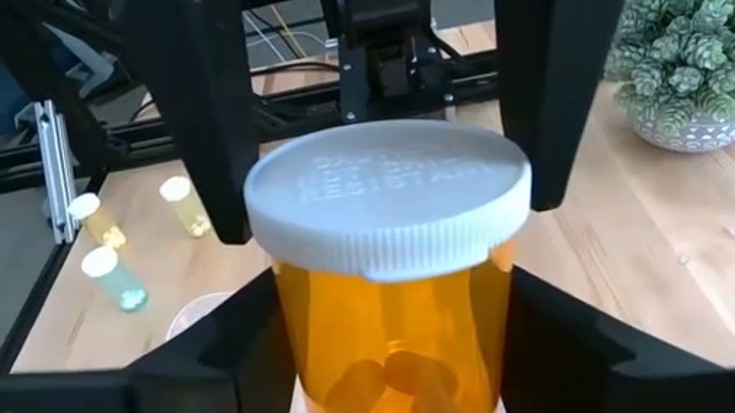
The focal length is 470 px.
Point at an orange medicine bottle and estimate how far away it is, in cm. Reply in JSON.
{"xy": [387, 201], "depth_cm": 6.8}
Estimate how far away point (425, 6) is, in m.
0.44
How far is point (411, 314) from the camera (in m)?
0.07
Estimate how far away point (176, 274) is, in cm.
42.4
